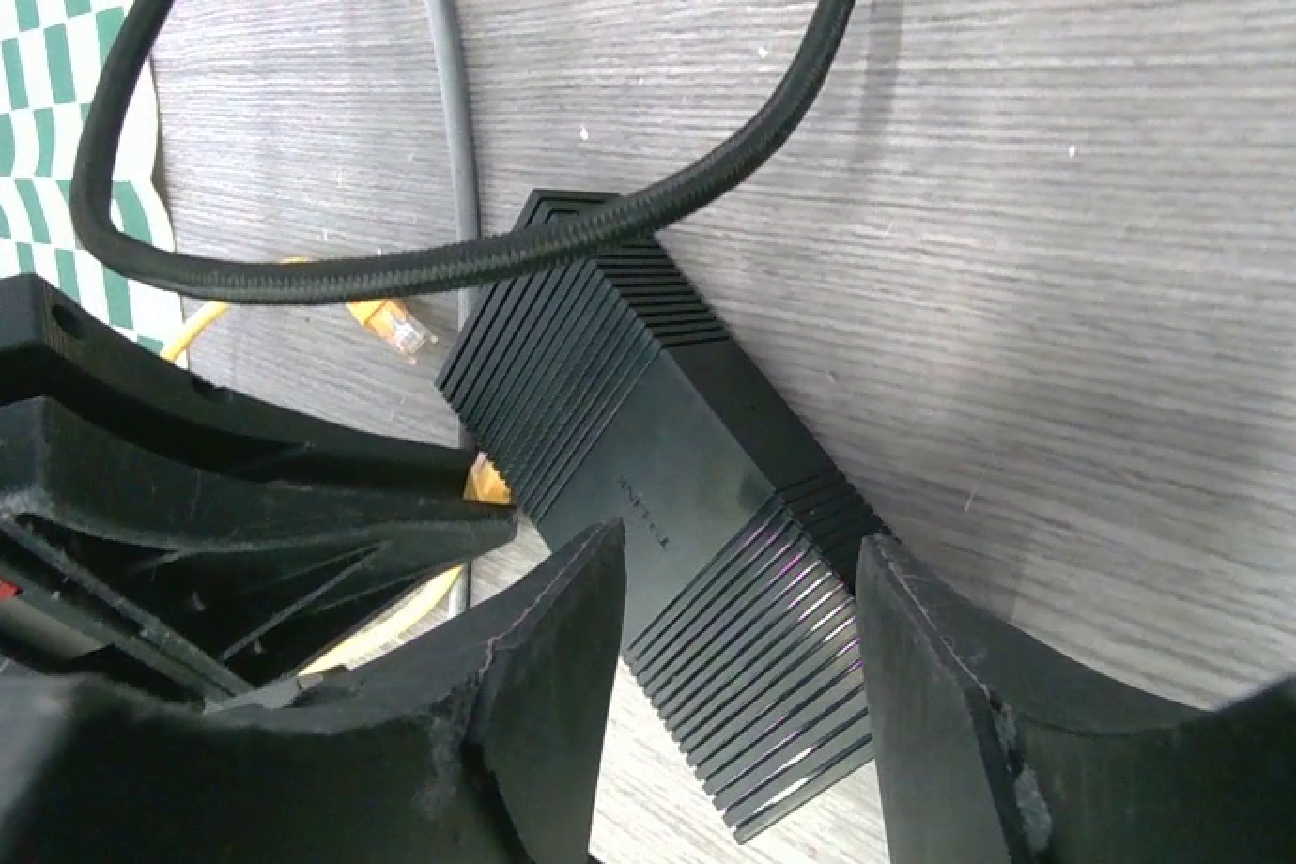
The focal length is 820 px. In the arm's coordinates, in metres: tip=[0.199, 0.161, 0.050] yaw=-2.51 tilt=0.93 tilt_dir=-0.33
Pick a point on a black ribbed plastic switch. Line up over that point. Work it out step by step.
Black ribbed plastic switch: pixel (635, 427)
Spot straight below the gripper: (772, 530)
Offset right in the picture ≈ -0.034 m
Offset up in the picture ≈ 0.018 m
Picture right, in the arm's axes = (cos(yaw), sin(yaw)) = (cos(-2.51), sin(-2.51)) = (-0.807, -0.590)
Picture up, in the arm's axes = (-sin(yaw), cos(yaw)) = (0.590, -0.807)
Move = offset right × picture right + offset up × picture up = -0.034 × (-0.807, -0.590) + 0.018 × (0.590, -0.807) = (0.038, 0.006) m
Target = tip + move = (0.199, 0.161) + (0.038, 0.006) = (0.237, 0.167) m
Length of the move = √(0.038² + 0.006²) = 0.038 m
Lined up before moving (within 0.02 m)? 0.038 ≥ 0.02, so no
